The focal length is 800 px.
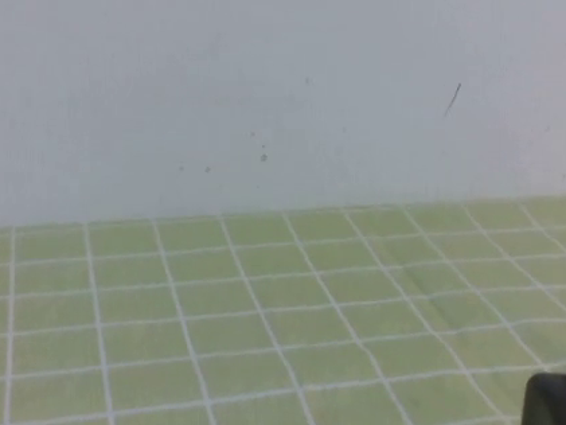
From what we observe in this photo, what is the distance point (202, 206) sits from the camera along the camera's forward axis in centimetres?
62.2

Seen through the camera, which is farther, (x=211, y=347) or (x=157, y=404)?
(x=211, y=347)

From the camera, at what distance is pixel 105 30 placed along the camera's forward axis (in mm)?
543

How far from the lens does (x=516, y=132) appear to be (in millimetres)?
653

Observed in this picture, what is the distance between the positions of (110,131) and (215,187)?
0.298ft

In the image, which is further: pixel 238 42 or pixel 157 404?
pixel 238 42

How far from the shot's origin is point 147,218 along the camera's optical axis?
614mm

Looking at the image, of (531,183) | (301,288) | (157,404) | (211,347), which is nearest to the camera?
(157,404)

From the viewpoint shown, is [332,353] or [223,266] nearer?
[332,353]

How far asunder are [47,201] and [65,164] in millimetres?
32

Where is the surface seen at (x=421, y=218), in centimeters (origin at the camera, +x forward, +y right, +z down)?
(63.8, 11.0, 0.5)

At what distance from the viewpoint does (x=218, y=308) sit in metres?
0.504

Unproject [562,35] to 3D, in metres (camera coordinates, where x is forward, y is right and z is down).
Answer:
(0.620, 0.213, -0.135)

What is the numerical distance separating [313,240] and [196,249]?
87 millimetres

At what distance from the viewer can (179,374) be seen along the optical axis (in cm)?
44.2

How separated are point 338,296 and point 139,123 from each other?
0.192 metres

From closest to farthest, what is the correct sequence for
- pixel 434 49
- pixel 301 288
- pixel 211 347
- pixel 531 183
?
1. pixel 211 347
2. pixel 301 288
3. pixel 434 49
4. pixel 531 183

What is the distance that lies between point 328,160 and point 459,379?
0.762ft

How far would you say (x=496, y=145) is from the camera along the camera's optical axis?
0.655 metres

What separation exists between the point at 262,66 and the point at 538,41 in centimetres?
21.3

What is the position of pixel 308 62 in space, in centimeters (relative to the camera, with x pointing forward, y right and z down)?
(58.6, 1.9, -10.9)

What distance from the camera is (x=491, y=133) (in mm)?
649

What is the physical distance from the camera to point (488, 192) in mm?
672
